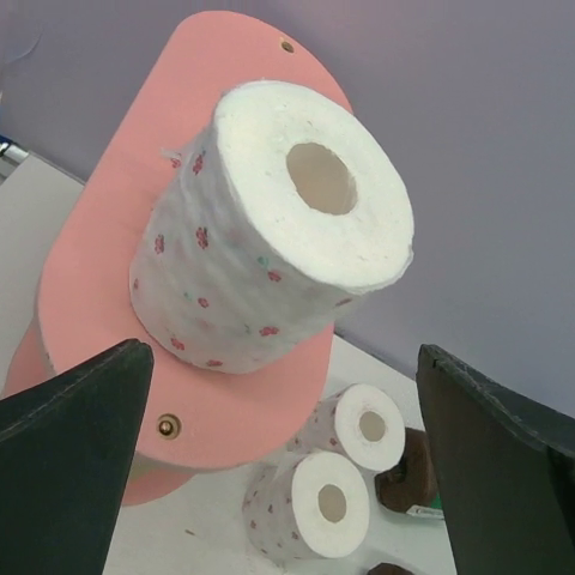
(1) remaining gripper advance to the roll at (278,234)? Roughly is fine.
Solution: Close to 6 cm.
